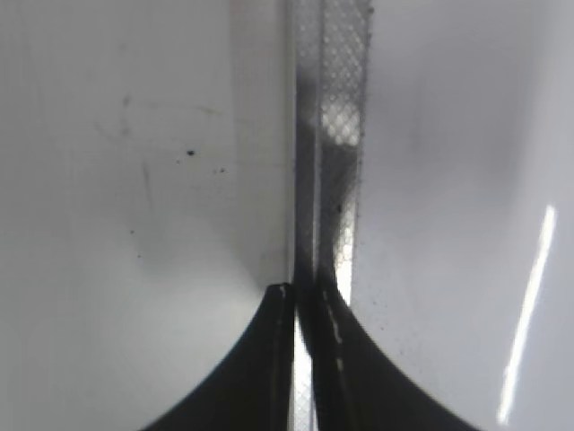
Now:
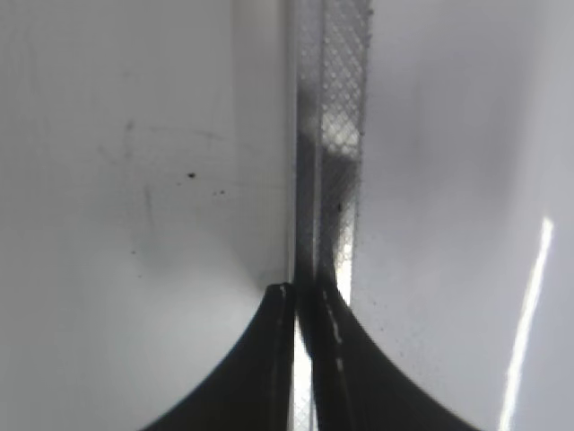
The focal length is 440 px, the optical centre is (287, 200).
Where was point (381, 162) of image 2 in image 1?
[384, 148]
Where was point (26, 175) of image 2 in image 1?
[17, 161]
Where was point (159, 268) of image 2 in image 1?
[156, 256]
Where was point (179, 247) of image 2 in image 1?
[176, 235]
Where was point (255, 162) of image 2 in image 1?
[253, 148]
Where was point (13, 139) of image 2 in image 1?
[3, 124]
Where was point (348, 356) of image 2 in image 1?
on the gripper
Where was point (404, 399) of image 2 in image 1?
on the gripper
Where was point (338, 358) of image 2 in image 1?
on the gripper
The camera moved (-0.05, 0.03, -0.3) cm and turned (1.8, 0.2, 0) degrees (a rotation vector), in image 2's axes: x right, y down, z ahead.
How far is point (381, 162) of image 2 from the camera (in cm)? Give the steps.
In image 1: (384, 148)
Lens distortion: small
Without the rotation = (384, 148) rotated by (-1.8, -0.2, 0) degrees = (382, 162)
Shift in x = 382 - 381 = 1 px, too small to triangulate
Depth ≈ 10.6 cm
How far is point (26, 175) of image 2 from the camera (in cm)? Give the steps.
In image 1: (17, 161)
Lens distortion: small
Without the rotation = (17, 161) rotated by (-1.8, -0.2, 0) degrees = (16, 175)
Shift in x = 16 - 26 = -10 px
Pixels from centre = 16 - 287 = -271 px
Depth = (focal length · move right - pixels from centre · move ahead) / shift = (440 · (-0.05) - (-271) · (-0.3)) / (-10) = (-22 - 81.3) / (-10) = -103.3 / (-10) = 10.3 cm
